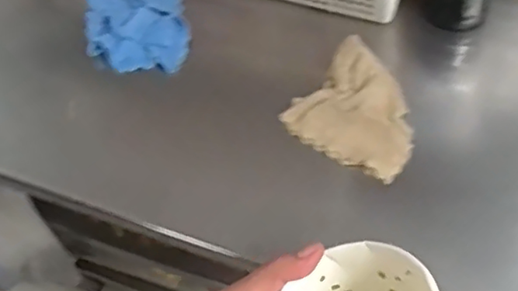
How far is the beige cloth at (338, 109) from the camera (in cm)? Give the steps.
Opposite edges: (293, 98), (391, 182)
Physical size ≈ 12.2 cm
Apparent size = √((391 − 293)² + (182 − 98)²) = 129 px
Focal length ≈ 590 px
Depth = focal length × physical size ÷ apparent size = 590 × 12.2 ÷ 129 = 55.8 cm
